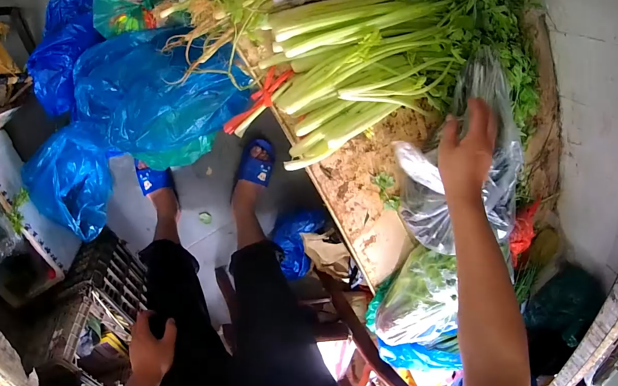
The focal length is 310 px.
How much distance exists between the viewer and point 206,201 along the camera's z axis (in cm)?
107.9

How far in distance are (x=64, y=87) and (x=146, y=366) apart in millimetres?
744

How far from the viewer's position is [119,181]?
0.94 metres

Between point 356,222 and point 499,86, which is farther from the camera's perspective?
point 356,222

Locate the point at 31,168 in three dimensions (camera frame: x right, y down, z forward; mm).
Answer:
(-865, -94, 691)

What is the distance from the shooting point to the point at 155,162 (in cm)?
80.0

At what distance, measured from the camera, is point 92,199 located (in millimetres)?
850

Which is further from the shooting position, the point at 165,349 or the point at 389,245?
the point at 389,245

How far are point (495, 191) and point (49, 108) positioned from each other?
1.12m

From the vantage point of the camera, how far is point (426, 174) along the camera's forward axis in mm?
489

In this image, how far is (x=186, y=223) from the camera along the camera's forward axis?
108.9 cm

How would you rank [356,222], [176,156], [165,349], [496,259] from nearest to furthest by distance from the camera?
[496,259], [165,349], [356,222], [176,156]

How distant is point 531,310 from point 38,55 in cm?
178.5

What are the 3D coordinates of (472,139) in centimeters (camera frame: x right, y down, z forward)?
(24.7, -8.3, 42.1)

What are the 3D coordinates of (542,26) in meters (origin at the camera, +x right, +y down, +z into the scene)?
(0.640, -0.458, 0.575)

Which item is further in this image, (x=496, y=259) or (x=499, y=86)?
(x=499, y=86)

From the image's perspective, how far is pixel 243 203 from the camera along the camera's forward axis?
0.99 m

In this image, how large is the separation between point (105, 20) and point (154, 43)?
0.16 metres

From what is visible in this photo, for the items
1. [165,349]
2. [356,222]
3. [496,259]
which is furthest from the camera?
[356,222]

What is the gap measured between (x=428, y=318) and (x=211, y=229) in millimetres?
820

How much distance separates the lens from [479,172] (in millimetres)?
410

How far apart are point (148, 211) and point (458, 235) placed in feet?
3.25

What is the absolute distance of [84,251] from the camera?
0.91 m
